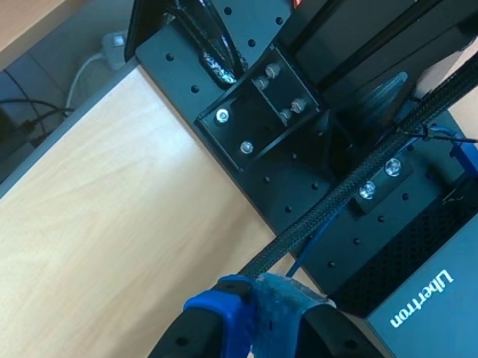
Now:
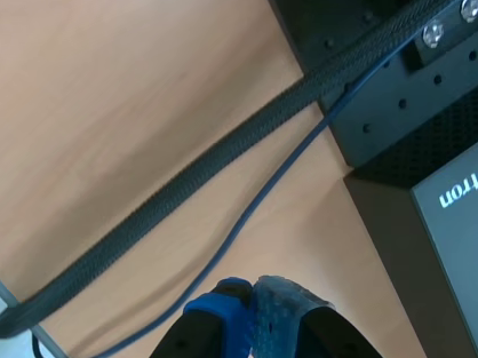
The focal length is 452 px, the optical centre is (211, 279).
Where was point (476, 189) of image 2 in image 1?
[419, 309]
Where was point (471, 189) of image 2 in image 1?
[415, 310]
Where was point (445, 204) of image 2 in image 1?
[396, 324]
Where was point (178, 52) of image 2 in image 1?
[176, 233]
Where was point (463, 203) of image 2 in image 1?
[412, 322]
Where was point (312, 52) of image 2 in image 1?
[277, 216]
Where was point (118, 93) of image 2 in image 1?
[134, 269]
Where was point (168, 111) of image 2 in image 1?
[173, 276]
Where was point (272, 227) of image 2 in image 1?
hidden
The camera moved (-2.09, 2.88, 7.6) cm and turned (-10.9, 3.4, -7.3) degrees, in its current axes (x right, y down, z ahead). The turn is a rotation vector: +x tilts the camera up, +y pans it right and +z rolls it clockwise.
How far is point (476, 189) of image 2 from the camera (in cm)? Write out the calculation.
Match in image 1: (419, 309)
Lens distortion: small
With the camera's turn undone = (419, 309) rotated by (10.9, -3.4, 7.3) degrees = (387, 247)
Disparity in x = 387 − 476 = -89 px
Pixels from centre = 387 − 211 = 176 px
Depth = (focal length × move right − pixels from centre × move ahead) ÷ disparity = (452 × (-2.09) − 176 × 7.6) ÷ (-89) = (-944.68 − 1337.6) ÷ (-89) = -2282.28 ÷ (-89) = 25.6 cm
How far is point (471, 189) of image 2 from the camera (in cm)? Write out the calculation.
Match in image 1: (415, 310)
Lens distortion: small
With the camera's turn undone = (415, 310) rotated by (10.9, -3.4, 7.3) degrees = (383, 248)
Disparity in x = 383 − 471 = -88 px
Pixels from centre = 383 − 211 = 172 px
Depth = (focal length × move right − pixels from centre × move ahead) ÷ disparity = (452 × (-2.09) − 172 × 7.6) ÷ (-88) = (-944.68 − 1307.2) ÷ (-88) = -2251.88 ÷ (-88) = 25.6 cm
